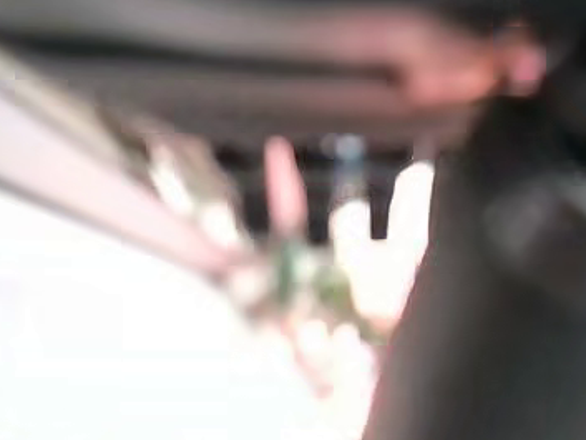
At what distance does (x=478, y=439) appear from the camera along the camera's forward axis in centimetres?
5.6

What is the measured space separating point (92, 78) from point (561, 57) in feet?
0.173

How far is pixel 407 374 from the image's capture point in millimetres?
63

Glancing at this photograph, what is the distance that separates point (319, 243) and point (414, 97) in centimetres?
8.2

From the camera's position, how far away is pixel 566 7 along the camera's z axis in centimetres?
4.7

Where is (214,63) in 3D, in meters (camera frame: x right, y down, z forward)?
(-0.008, -0.017, 0.060)

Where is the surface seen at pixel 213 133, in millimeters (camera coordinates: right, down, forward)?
(-11, -12, 73)

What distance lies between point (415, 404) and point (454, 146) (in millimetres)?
33

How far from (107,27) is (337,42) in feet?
0.078

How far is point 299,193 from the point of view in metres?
0.124

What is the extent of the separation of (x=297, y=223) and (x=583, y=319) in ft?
0.307

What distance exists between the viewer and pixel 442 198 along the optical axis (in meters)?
0.057

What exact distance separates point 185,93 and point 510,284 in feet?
0.145

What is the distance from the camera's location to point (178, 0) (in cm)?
5.4

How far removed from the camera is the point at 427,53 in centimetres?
5.5

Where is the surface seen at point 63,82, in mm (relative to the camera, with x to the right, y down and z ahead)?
(-27, -16, 67)

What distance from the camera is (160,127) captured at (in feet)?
0.242

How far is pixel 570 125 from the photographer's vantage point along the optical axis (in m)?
0.051
